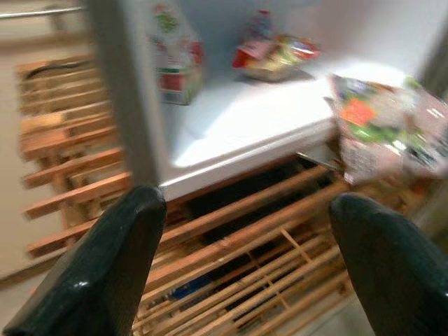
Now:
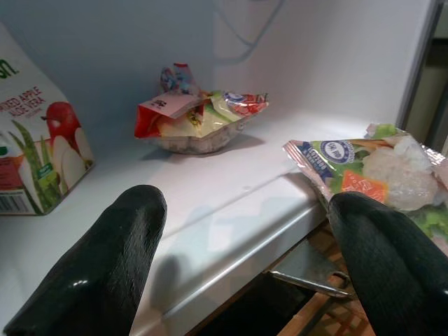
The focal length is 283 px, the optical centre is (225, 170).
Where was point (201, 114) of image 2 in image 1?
[274, 55]
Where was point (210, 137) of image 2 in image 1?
[277, 71]
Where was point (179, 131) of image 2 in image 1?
[259, 66]
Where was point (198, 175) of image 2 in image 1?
[267, 95]
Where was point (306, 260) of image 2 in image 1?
[321, 151]
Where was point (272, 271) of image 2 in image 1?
[298, 152]
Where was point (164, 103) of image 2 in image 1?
[253, 47]
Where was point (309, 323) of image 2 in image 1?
[313, 177]
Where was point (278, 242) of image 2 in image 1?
[306, 137]
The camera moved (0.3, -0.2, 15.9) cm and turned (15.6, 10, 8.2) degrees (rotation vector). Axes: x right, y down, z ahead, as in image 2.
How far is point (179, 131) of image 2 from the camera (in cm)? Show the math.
In image 1: (259, 66)
Lens distortion: small
Corrected for the turn = (259, 66) rotated by (-15.6, -10, -8.2) degrees = (200, 147)
Disparity in x = 200 - 179 = 21 px
Pixels from centre = 200 - 225 = -25 px
Depth = (focal length · move right - pixels from centre · move ahead) / disparity = (283 · 0.3 - (-25) · 15.9) / 21 = (84.9 - (-397.5)) / 21 = 482.4 / 21 = 23.0 cm
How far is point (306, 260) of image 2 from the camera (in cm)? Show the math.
In image 1: (321, 151)
Lens distortion: small
Corrected for the turn = (321, 151) rotated by (-15.6, -10, -8.2) degrees = (271, 218)
Disparity in y = 218 - 260 = -42 px
Pixels from centre = 218 - 170 = 48 px
Depth = (focal length · move down - pixels from centre · move ahead) / disparity = (283 · (-0.2) - 48 · 15.9) / (-42) = (-56.6 - 763.2) / (-42) = -819.8 / (-42) = 19.5 cm
